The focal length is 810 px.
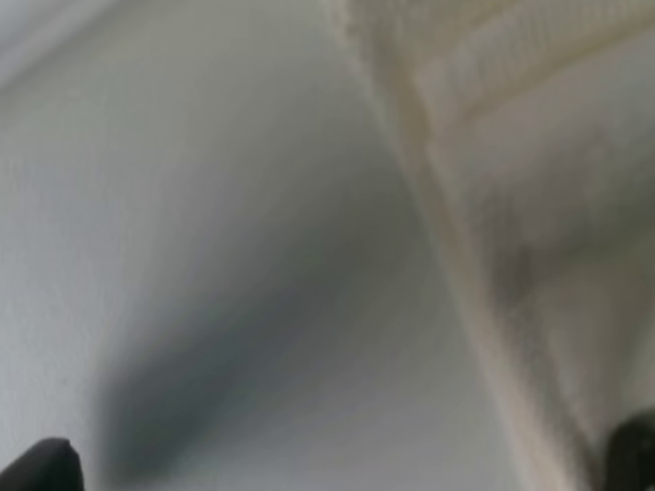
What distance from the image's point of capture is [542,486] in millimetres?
113

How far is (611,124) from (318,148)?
35 millimetres

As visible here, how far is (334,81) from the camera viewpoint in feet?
0.328

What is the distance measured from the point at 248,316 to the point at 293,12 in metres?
0.040

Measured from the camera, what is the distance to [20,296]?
0.108 metres

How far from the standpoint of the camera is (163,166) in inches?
4.07

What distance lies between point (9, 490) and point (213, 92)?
0.052 meters

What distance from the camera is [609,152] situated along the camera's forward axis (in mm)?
97

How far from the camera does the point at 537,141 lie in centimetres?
9.8

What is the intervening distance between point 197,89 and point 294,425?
4.8 centimetres

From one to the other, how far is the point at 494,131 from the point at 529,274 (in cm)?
1.9

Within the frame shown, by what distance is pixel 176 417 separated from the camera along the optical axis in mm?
113

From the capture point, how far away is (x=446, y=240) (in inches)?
4.10

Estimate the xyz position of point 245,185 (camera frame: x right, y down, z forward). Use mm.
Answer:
(-11, -8, 104)

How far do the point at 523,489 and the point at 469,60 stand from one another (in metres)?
0.060

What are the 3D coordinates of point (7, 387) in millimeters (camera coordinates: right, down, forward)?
(-45, 20, 112)

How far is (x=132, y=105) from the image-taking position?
0.101m

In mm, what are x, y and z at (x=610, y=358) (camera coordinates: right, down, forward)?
(36, 14, 104)
